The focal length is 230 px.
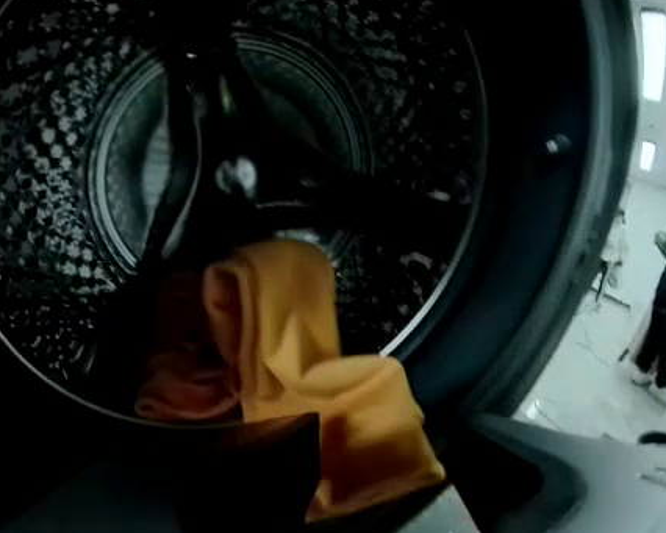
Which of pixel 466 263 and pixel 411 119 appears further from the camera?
pixel 411 119

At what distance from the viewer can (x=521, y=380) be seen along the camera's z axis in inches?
5.95

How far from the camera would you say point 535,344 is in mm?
137

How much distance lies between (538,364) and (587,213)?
144mm

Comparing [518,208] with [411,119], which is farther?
[411,119]

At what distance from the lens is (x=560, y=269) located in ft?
0.372

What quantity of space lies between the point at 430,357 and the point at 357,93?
48.3cm

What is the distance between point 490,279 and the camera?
0.516 feet

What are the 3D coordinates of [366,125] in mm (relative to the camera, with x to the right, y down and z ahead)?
(57, -289, 454)

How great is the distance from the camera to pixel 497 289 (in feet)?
0.485

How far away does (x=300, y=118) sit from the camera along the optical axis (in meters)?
0.437

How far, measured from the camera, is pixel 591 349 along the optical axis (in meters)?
1.149

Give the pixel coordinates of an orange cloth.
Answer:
[305,391]

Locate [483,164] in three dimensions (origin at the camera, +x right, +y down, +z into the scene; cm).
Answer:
(11.8, -8.9, 16.4)

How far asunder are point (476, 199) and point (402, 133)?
0.251m

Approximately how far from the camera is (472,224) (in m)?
0.178

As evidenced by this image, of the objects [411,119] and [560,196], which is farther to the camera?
[411,119]

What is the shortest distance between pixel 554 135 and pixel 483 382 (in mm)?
180
